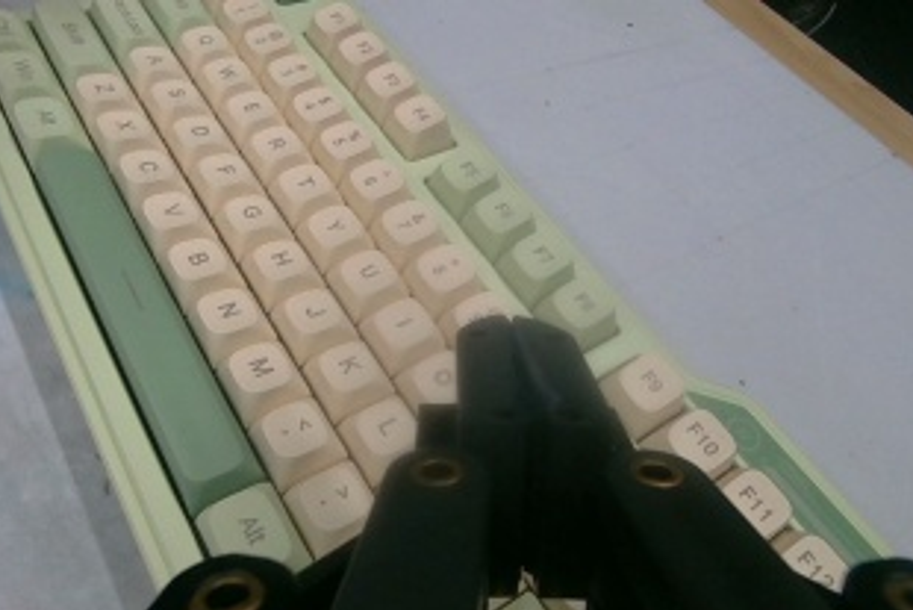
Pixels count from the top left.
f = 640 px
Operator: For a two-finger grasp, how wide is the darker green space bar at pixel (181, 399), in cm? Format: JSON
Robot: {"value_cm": 1.7}
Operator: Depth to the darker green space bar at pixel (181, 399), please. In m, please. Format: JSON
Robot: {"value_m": 0.148}
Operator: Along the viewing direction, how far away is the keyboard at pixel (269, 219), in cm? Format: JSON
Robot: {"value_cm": 18.0}
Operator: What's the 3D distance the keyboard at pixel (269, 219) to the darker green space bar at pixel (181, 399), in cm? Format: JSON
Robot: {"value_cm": 5.9}
